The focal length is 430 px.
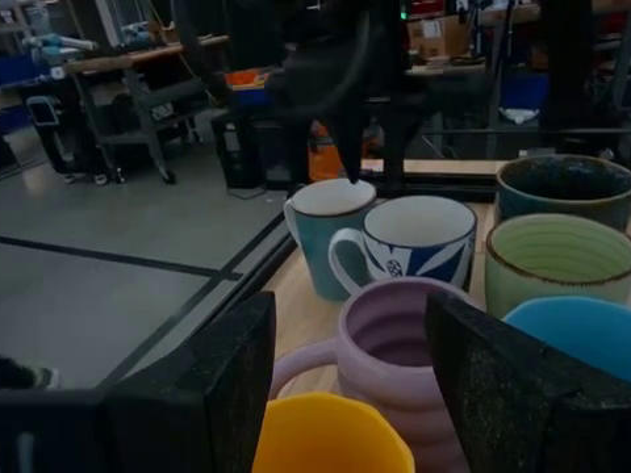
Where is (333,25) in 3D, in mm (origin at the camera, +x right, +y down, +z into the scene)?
(12, -139, 281)

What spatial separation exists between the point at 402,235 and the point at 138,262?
2310mm

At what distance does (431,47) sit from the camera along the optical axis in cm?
255.5

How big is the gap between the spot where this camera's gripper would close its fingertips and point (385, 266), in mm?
187

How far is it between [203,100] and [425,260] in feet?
12.454

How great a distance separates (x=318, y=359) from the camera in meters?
0.225

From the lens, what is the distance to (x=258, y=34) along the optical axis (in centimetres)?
331.0

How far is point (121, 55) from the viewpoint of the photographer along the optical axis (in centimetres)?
316.3

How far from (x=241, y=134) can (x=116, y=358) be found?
1679 millimetres

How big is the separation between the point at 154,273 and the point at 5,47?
340.4 centimetres

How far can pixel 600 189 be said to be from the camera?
341 millimetres

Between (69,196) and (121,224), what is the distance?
0.991m

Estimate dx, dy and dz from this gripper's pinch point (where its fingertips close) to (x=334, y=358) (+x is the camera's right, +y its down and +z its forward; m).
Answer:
(-0.001, 0.044, 0.114)

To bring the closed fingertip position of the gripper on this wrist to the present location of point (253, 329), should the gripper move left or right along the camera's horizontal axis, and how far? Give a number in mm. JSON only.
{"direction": "left", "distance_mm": 23}

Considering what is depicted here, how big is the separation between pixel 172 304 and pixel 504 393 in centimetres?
205.3

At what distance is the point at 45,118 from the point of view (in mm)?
3525

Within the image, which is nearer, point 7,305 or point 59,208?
point 7,305

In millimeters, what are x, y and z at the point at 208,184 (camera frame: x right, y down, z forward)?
(-816, -396, 3255)

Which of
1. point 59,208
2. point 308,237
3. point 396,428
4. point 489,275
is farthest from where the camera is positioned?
point 59,208

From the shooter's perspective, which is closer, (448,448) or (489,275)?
(448,448)

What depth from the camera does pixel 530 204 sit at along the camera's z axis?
0.311 metres

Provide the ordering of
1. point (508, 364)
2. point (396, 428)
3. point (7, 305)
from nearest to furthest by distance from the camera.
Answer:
1. point (508, 364)
2. point (396, 428)
3. point (7, 305)

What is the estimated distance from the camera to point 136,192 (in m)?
3.329

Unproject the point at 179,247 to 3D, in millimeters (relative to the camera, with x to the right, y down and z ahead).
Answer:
(-783, 64, 2455)

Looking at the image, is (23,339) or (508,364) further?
(23,339)

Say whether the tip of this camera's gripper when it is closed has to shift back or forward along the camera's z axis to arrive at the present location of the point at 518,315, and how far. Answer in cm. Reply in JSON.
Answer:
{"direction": "forward", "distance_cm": 12.0}

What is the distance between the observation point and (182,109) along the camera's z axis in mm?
3645
